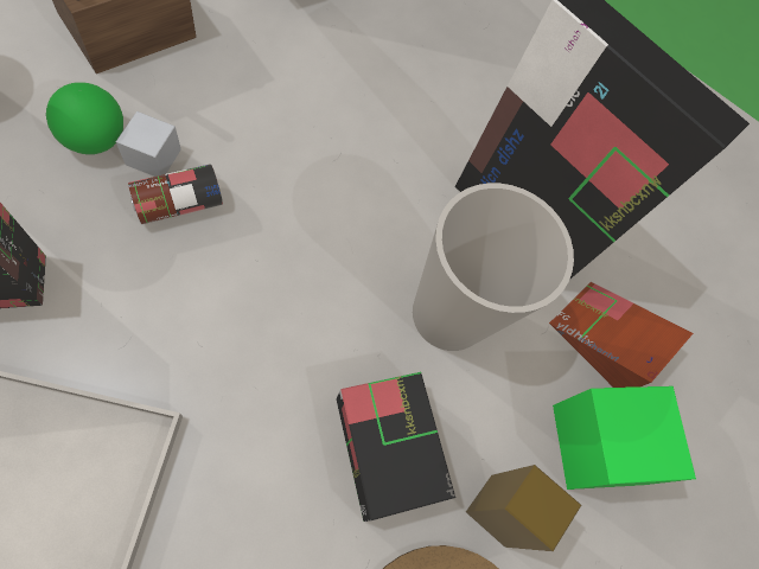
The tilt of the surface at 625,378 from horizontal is 90°.
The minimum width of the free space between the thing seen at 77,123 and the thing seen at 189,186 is 1.1 inches.
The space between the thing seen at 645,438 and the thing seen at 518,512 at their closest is 1.0 inches.
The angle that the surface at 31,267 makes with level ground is 90°.
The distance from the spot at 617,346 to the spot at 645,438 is 2.6 inches.
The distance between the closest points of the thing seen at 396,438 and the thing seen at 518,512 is 0.6 inches.
